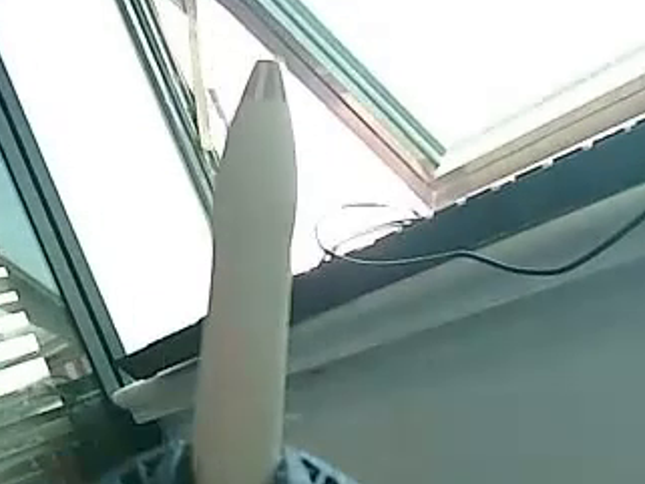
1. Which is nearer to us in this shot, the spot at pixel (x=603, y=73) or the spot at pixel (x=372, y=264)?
the spot at pixel (x=372, y=264)
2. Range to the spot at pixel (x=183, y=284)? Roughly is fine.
about 30 inches
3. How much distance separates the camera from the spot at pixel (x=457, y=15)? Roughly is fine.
about 34 inches
